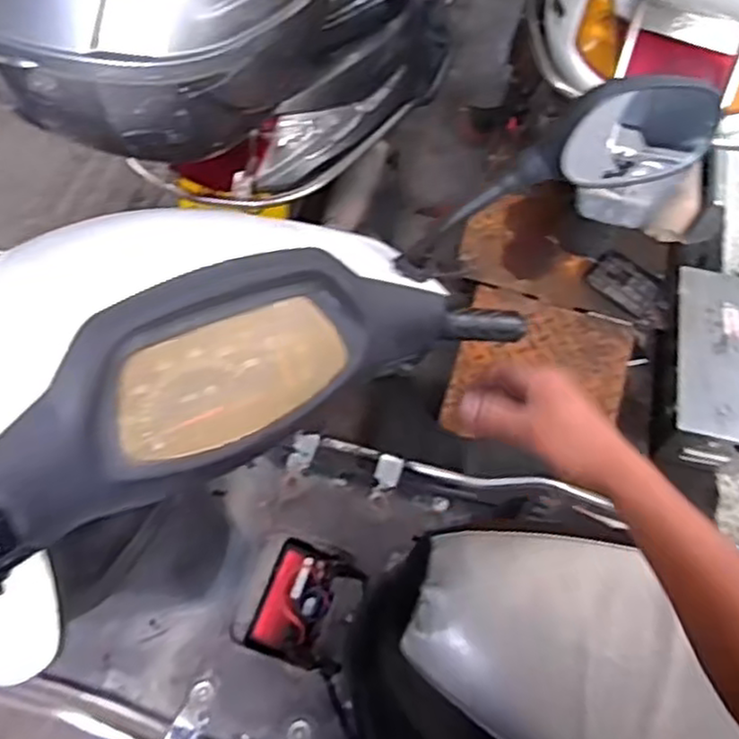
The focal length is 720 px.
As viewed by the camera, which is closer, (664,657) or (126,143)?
(664,657)

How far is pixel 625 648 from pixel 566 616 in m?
0.069

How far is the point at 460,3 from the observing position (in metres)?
2.215

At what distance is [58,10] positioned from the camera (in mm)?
754

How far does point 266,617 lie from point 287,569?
73 millimetres

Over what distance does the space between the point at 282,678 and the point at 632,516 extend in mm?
705

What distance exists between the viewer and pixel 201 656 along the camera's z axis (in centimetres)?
109.0

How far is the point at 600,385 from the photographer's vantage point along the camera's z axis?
1531mm

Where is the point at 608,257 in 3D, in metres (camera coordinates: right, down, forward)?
(0.546, -0.257, 1.585)

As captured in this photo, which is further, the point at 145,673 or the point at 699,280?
the point at 699,280

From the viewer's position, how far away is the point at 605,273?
1584 millimetres

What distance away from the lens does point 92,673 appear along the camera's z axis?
1031 mm

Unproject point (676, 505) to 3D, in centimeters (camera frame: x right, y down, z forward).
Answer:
(21.9, 9.4, 51.1)

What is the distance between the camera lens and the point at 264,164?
123.4 centimetres

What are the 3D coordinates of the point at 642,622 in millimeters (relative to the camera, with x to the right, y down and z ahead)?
(283, 257, 760)

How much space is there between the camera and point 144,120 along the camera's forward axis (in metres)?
0.770

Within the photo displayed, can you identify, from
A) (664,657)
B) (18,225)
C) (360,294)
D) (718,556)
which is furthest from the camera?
(18,225)

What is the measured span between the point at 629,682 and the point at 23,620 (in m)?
0.557

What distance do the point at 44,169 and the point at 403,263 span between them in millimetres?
1546

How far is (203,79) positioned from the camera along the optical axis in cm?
74.1

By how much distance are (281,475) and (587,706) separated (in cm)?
60.8

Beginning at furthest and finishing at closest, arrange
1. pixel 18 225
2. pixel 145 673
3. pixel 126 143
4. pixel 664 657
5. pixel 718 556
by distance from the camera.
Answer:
pixel 18 225
pixel 145 673
pixel 126 143
pixel 664 657
pixel 718 556

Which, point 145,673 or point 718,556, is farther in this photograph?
point 145,673
